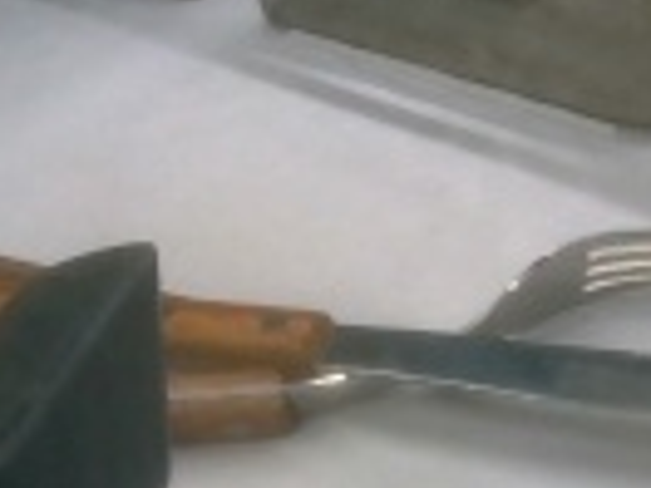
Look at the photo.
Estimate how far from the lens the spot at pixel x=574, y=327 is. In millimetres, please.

~223 mm.

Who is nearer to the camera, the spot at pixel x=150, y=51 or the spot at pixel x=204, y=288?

The spot at pixel x=204, y=288.

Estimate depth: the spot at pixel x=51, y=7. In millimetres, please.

~396 mm.

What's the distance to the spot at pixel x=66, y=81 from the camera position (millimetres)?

~350 mm.

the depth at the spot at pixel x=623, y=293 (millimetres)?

~225 mm.

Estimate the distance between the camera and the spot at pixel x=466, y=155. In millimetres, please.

~278 mm.

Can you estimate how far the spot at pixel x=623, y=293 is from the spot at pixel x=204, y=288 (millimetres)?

~97 mm.

